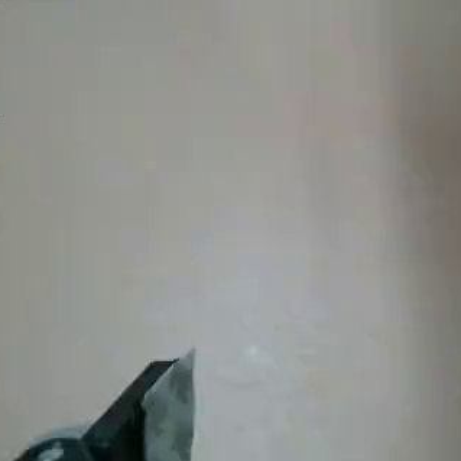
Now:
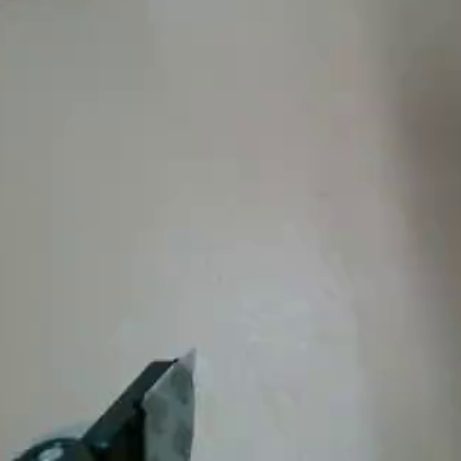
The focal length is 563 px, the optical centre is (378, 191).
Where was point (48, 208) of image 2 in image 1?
[114, 185]
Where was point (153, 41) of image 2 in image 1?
[235, 26]
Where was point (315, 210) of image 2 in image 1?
[382, 209]
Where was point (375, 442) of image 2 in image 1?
[419, 445]
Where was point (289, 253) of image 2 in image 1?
[352, 250]
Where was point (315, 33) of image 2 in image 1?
[398, 33]
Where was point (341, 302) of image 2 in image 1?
[399, 303]
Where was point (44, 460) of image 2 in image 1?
on the gripper
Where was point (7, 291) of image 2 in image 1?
[66, 264]
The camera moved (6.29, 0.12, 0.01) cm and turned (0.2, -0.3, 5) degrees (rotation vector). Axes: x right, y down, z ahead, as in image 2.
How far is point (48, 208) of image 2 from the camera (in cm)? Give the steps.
Match in image 1: (114, 185)
Lens distortion: small
With the camera's turn undone = (114, 185) rotated by (-0.2, 0.3, -5) degrees = (118, 210)
Disparity in x = 118 - 48 = 70 px
Pixels from centre = 118 - 378 = -260 px
Depth = (focal length * move right - pixels from centre * move ahead) / disparity = (563 * 6.29 - (-260) * 0.01) / 70 = (3541.27 - (-2.6)) / 70 = 3543.87 / 70 = 50.6 cm
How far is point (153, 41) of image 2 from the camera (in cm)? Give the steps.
Match in image 1: (235, 26)
Lens distortion: small
With the camera's turn undone = (235, 26) rotated by (-0.2, 0.3, -5) degrees = (225, 41)
Disparity in x = 225 - 153 = 72 px
Pixels from centre = 225 - 378 = -153 px
Depth = (focal length * move right - pixels from centre * move ahead) / disparity = (563 * 6.29 - (-153) * 0.01) / 72 = (3541.27 - (-1.53)) / 72 = 3542.8 / 72 = 49.2 cm
